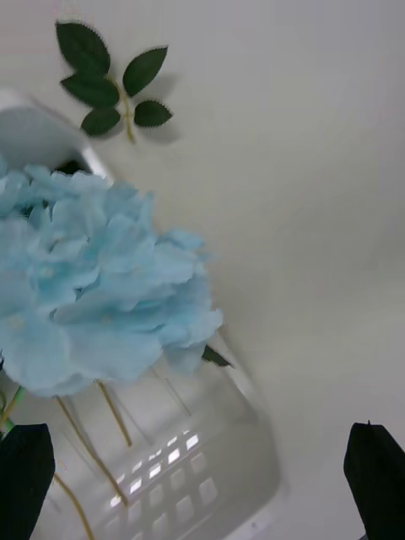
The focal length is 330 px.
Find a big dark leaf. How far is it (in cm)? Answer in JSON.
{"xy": [143, 70], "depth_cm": 33.3}
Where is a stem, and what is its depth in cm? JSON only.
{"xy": [126, 115], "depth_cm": 35.5}
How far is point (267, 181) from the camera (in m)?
0.380
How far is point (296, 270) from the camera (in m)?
0.385
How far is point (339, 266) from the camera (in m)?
0.394
